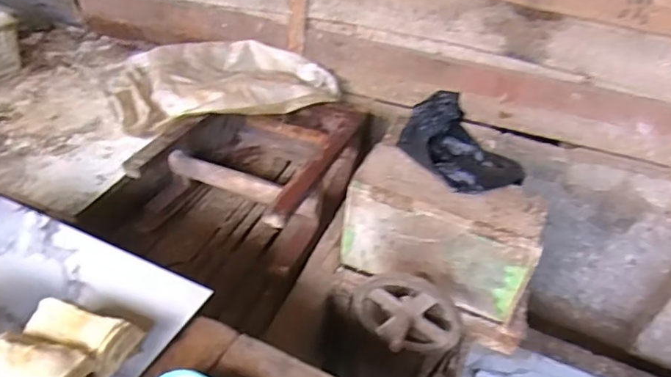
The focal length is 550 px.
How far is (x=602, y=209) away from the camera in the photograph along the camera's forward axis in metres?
1.729

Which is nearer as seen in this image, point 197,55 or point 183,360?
point 183,360

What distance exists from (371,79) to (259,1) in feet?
1.460

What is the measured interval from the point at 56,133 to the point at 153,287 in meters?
0.915

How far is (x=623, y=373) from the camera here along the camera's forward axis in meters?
1.561

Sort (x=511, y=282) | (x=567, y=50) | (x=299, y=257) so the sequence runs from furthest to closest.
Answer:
(x=567, y=50) → (x=299, y=257) → (x=511, y=282)

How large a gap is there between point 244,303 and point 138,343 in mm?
585

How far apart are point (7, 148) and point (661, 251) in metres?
1.965

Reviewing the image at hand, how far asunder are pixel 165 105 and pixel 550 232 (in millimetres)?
1292

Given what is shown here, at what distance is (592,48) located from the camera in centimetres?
151.0

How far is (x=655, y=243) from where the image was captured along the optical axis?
1725 millimetres

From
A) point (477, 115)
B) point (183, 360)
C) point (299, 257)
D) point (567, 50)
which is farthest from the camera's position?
point (477, 115)

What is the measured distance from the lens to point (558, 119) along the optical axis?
1683 millimetres

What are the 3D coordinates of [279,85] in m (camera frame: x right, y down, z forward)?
(-0.169, -0.311, 1.654)

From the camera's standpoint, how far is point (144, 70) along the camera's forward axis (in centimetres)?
174.6

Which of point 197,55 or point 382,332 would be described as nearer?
point 382,332

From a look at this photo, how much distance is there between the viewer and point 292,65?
1.833 metres

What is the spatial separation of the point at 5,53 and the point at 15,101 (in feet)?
0.652

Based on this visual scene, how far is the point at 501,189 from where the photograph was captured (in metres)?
1.023

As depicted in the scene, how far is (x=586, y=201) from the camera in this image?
171.5cm

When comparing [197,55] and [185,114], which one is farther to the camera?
[197,55]

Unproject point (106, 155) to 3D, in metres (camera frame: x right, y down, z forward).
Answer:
(-0.626, -0.089, 1.497)

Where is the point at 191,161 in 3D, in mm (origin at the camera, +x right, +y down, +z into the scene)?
(-411, -77, 1573)
